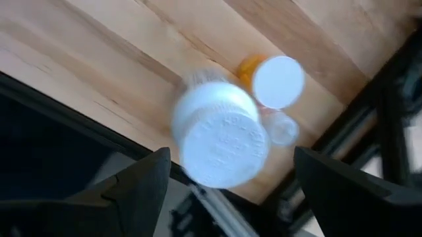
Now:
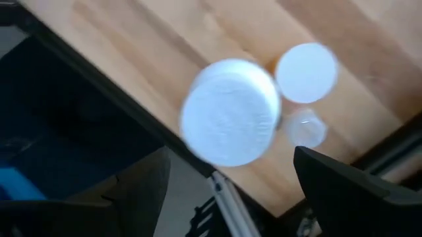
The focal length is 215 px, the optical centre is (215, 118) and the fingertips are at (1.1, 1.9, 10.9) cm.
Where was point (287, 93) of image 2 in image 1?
[264, 103]
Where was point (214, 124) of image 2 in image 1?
[214, 152]
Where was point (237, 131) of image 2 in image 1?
[236, 153]
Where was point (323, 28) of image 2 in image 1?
[278, 33]
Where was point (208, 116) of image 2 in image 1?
[207, 148]
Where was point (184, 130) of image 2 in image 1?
[185, 163]
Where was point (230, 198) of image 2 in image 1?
[216, 200]
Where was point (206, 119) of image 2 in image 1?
[206, 151]
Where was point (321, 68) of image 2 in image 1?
[290, 77]
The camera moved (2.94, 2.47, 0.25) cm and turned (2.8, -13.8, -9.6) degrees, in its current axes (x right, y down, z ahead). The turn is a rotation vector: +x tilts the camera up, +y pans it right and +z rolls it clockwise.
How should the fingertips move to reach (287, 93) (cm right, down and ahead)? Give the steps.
In image 1: (264, 103)
Lens distortion: small
Without the rotation = (264, 103) rotated by (-2.8, 13.8, 9.6) degrees = (324, 126)
Parallax in x = 324 - 287 = 37 px
Pixels from centre = 324 - 215 = 109 px
Depth = (focal length * move right - pixels from centre * move ahead) / parallax = (215 * 2.94 - 109 * 0.25) / 37 = (632.1 - 27.25) / 37 = 604.85 / 37 = 16.3 cm
Right of the camera = (x - centre x) * depth / focal length = (287 - 215) * 16.3 / 215 = 5.5 cm
Down from the camera = (y - centre y) * depth / focal length = (93 - 118) * 16.3 / 215 = -1.9 cm
Offset = (right, down, depth) - fingertips = (5.5, -1.9, 16.3) - (1.1, 1.9, 10.9) = (4.4, -3.8, 5.4) cm
Between the fingers? no
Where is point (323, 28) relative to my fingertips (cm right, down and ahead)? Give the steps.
In image 1: (278, 33)
Lens distortion: small
Without the rotation = (278, 33) rotated by (-2.8, 13.8, 9.6) degrees = (352, 53)
Parallax in x = 352 - 323 = 29 px
Pixels from centre = 352 - 215 = 137 px
Depth = (focal length * move right - pixels from centre * move ahead) / parallax = (215 * 2.94 - 137 * 0.25) / 29 = (632.1 - 34.25) / 29 = 597.85 / 29 = 20.6 cm
Right of the camera = (x - centre x) * depth / focal length = (323 - 215) * 20.6 / 215 = 10.3 cm
Down from the camera = (y - centre y) * depth / focal length = (28 - 118) * 20.6 / 215 = -8.6 cm
Offset = (right, down, depth) - fingertips = (10.3, -8.6, 20.6) - (1.1, 1.9, 10.9) = (9.2, -10.5, 9.7) cm
Between the fingers? no
